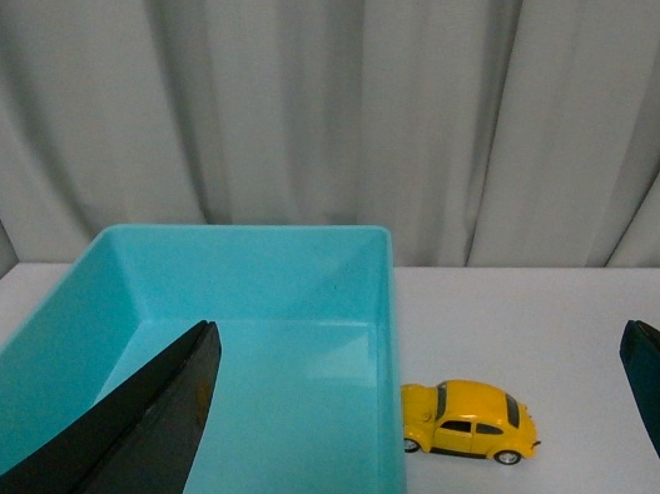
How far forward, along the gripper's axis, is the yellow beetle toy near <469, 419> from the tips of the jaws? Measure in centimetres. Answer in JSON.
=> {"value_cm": 14.8}
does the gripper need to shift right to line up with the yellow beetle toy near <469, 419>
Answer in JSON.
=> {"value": true}
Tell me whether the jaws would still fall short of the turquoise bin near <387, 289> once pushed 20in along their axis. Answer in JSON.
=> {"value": false}
